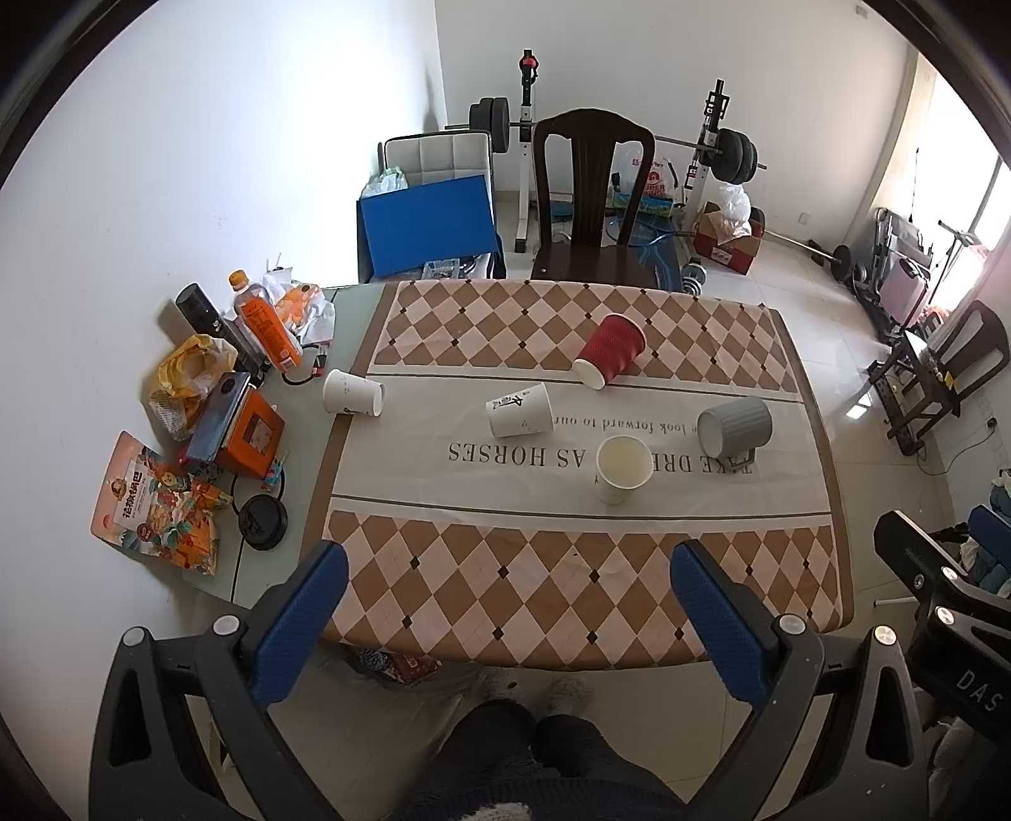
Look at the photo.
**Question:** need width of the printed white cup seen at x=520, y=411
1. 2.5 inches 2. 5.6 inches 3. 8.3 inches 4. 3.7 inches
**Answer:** 1

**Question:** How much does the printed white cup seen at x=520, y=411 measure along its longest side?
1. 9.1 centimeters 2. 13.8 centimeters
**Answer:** 1

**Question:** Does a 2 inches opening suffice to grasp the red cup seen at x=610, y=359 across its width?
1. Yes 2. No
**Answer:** 2

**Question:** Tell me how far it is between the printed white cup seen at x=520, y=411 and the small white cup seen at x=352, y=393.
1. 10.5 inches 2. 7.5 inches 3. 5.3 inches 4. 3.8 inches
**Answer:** 1

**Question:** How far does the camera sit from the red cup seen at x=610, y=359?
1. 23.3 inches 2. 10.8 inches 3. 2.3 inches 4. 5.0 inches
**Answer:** 1

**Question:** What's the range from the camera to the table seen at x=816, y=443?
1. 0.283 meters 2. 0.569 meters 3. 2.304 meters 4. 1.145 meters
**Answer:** 2

